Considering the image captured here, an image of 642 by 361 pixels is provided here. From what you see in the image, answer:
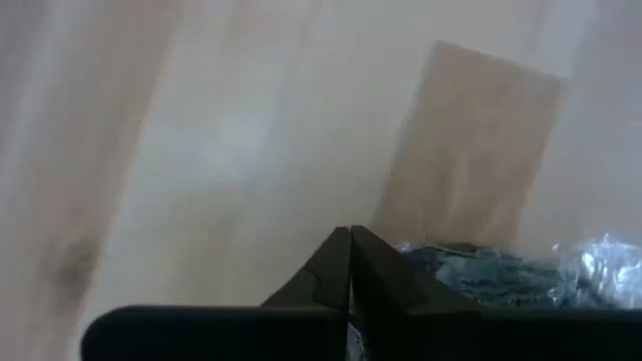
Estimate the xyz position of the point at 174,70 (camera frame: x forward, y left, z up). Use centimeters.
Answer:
(11.0, 5.1, 3.9)

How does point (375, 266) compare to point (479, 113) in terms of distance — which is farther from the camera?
point (479, 113)

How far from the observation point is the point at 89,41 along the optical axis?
0.365 feet

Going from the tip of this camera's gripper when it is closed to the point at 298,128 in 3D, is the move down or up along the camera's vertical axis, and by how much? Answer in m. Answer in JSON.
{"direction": "up", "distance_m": 0.037}

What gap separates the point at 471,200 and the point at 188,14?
11.4 centimetres

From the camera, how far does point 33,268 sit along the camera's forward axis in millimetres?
112

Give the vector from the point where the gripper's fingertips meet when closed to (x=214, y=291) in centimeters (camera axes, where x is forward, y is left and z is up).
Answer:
(0.0, 4.7, -1.7)

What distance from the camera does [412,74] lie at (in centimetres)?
10.7

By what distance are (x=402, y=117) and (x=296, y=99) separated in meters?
0.036

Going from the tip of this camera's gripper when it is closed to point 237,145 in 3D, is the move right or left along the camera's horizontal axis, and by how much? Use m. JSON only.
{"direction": "left", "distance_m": 0.039}

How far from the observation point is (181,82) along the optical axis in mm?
110

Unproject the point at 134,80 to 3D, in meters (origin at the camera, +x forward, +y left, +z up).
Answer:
(0.111, 0.065, 0.035)

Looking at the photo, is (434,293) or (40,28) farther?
(40,28)

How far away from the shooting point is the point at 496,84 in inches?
4.18

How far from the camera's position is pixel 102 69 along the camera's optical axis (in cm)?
11.1

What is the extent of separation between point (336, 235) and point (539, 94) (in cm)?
8.1

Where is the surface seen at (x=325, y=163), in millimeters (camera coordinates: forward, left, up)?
(108, -1, 7)

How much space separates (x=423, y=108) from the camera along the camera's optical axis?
0.107 meters

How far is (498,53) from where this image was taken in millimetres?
106

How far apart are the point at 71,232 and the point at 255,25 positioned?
0.095m

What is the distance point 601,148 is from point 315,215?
0.096 metres

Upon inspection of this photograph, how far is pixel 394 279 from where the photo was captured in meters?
0.069

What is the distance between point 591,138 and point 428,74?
0.057 m

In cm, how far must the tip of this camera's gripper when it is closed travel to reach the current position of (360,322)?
2.7
